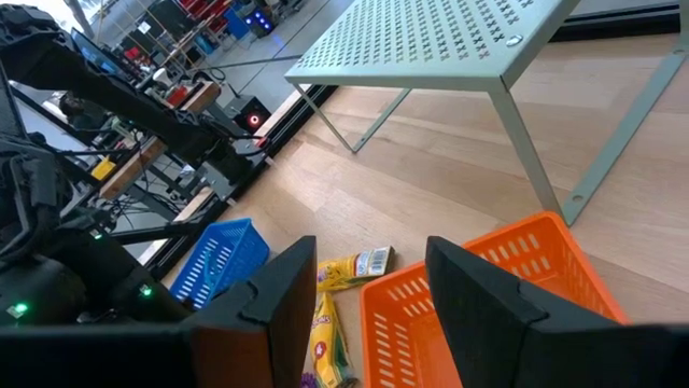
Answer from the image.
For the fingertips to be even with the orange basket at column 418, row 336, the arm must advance 0.13 metres.
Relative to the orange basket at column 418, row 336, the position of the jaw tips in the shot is higher.
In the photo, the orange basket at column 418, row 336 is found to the right of the gripper.
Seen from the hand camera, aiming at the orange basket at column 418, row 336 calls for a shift down.
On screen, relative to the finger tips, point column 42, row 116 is higher.
